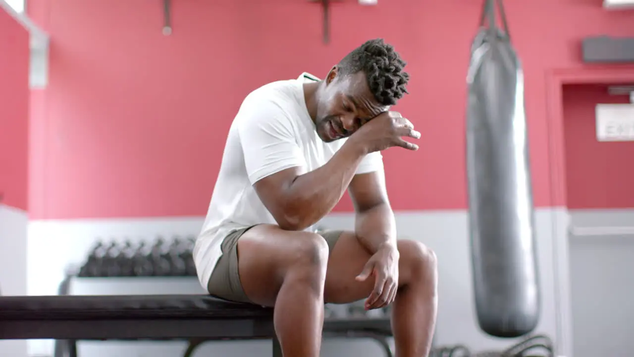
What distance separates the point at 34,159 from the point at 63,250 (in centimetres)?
59

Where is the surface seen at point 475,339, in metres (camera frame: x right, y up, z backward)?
(0.93, -0.94, -3.64)

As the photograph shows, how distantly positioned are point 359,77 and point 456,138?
251 centimetres

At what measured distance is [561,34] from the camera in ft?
12.7

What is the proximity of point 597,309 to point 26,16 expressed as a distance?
3920mm

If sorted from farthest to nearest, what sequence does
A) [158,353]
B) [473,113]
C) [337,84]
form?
[158,353]
[473,113]
[337,84]

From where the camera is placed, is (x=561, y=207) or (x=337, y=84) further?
(x=561, y=207)

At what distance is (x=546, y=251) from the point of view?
368cm

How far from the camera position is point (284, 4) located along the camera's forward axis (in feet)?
13.0

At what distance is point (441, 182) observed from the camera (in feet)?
12.4

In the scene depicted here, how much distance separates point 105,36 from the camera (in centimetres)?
390

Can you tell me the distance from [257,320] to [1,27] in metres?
2.44

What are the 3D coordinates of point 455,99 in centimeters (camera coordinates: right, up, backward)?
(85, 48, -382)

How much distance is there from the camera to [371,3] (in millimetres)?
3922

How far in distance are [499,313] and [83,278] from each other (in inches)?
88.2

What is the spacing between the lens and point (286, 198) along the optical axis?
1.28 meters

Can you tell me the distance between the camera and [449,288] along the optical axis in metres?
3.65

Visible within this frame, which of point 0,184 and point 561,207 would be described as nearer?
point 0,184

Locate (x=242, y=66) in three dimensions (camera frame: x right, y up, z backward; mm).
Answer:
(-462, 696, -3875)

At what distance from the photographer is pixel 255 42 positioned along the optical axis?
3.90m

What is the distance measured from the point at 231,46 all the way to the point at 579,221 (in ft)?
7.96

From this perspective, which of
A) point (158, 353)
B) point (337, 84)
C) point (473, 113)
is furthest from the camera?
point (158, 353)

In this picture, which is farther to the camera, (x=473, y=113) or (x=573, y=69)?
(x=573, y=69)
